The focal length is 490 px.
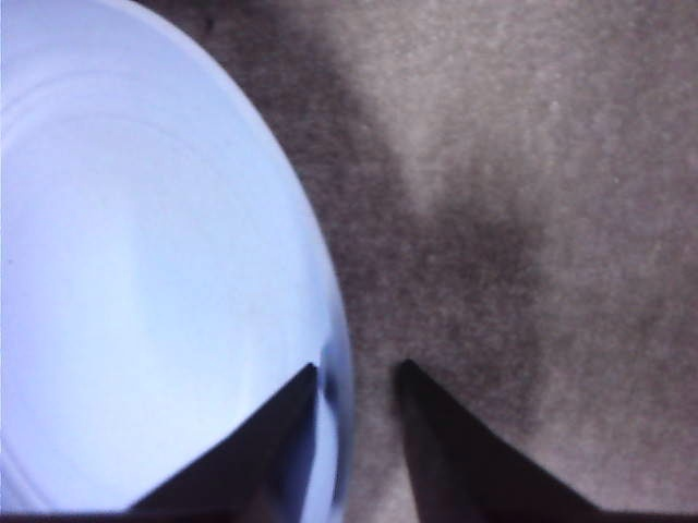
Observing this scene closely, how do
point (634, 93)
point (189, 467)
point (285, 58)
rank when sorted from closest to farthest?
1. point (189, 467)
2. point (634, 93)
3. point (285, 58)

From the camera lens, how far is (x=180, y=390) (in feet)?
0.451

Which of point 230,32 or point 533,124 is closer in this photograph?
point 533,124

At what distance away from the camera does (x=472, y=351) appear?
0.383ft

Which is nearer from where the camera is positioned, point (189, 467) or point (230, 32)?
point (189, 467)

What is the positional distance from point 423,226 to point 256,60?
6.3 cm

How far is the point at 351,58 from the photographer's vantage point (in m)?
0.121

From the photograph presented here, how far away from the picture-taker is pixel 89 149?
14.1 cm

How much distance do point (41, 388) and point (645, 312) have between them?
169mm

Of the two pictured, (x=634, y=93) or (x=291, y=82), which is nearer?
(x=634, y=93)

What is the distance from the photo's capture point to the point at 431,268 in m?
0.118

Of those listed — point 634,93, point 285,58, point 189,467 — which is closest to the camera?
point 189,467

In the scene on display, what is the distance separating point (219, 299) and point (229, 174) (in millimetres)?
33

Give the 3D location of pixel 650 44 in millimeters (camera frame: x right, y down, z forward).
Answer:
(57, -42, 96)

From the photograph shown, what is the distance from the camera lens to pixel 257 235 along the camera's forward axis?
12.7cm

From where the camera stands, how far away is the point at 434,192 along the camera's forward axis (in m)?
0.116

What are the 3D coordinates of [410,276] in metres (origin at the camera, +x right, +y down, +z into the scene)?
(0.013, 0.004, 0.121)

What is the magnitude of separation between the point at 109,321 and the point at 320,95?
0.292ft

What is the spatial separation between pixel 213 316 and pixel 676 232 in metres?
0.110

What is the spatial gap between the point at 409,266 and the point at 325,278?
2.1cm

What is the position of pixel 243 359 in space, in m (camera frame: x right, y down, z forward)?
(-0.030, 0.026, 0.130)

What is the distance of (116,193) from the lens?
0.140 metres

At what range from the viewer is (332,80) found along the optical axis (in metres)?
0.123
